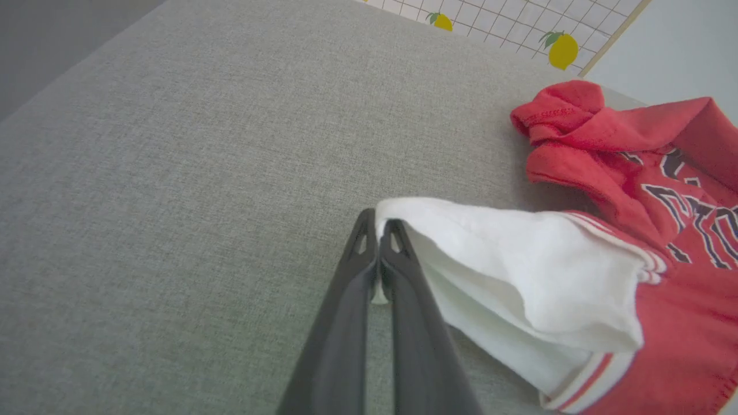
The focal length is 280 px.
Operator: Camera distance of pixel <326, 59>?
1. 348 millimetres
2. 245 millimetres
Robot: 2
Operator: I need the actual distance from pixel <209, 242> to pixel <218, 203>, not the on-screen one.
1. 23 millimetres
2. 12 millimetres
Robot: 1
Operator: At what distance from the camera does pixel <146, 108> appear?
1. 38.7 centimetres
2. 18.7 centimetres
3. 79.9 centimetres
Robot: 2
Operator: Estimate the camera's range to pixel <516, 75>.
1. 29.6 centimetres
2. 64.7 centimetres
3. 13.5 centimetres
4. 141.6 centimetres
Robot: 1
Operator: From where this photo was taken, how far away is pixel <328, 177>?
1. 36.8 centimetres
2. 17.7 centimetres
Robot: 2
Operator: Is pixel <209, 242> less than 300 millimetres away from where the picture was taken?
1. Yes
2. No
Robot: 1
